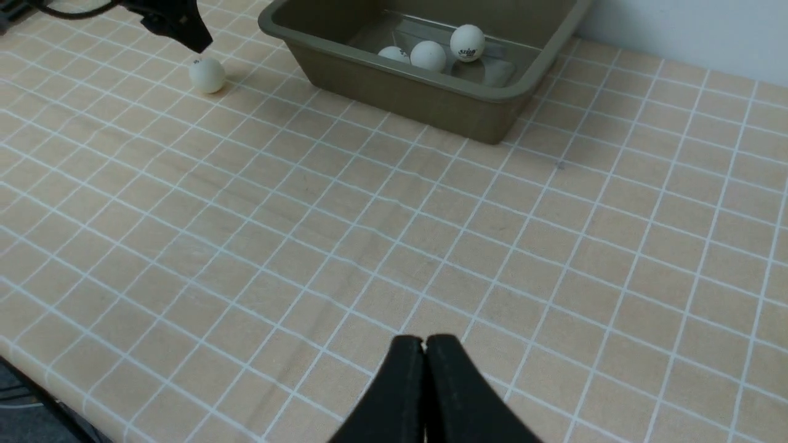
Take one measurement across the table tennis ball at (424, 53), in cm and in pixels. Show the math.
Physical size ≈ 3.9 cm
Edges: (412, 51), (446, 59)
Apparent size = sqrt((446 - 412)^2 + (59 - 51)^2) = 35 px
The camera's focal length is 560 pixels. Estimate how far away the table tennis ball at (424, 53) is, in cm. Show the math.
Distance from the camera = focal length * physical size / apparent size = 560 * 3.9 / 35 = 62.4 cm
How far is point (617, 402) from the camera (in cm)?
40.2
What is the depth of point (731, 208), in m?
0.496
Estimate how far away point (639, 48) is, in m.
0.639
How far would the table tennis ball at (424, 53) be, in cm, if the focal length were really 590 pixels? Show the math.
Distance from the camera = focal length * physical size / apparent size = 590 * 3.9 / 35 = 65.7 cm
